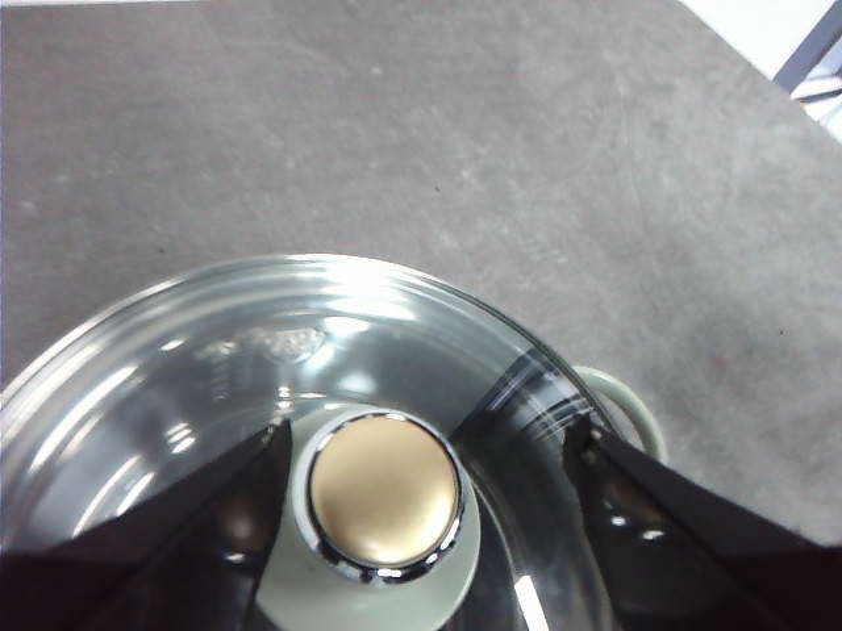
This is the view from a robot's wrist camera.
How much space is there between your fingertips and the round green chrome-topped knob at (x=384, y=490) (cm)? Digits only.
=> 3.0
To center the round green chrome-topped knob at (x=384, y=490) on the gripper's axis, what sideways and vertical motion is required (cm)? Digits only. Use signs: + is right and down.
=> -1.2, 2.4
